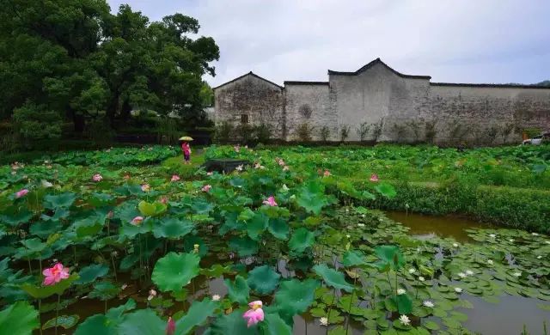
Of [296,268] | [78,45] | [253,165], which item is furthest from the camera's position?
[78,45]

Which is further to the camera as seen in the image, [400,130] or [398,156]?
[400,130]

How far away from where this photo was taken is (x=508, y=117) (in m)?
19.6

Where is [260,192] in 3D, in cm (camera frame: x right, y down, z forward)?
(-19, 34, 457)

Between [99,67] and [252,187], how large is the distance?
514 inches

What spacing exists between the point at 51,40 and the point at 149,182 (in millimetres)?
13921

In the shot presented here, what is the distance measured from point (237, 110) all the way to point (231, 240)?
644 inches

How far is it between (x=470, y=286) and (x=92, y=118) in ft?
63.4

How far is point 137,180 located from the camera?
7004 mm

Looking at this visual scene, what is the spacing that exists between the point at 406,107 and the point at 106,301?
19.5 meters

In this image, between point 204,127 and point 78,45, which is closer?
point 78,45

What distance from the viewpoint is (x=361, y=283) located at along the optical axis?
292 cm

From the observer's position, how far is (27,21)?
13.5m

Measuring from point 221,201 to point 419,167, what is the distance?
593 cm

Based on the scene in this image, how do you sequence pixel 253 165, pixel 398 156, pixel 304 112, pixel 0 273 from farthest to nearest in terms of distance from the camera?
pixel 304 112, pixel 398 156, pixel 253 165, pixel 0 273

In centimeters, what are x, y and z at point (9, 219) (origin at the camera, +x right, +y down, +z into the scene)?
(-235, 46, 297)

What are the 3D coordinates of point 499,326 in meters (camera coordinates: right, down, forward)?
(1.58, 1.12, 2.37)

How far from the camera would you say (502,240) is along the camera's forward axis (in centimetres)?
405

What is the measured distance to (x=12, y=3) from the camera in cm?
1335

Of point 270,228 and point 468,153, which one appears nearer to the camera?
point 270,228

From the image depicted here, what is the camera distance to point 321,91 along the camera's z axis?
19.0 m

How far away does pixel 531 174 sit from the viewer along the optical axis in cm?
608

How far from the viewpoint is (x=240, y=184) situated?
14.0ft
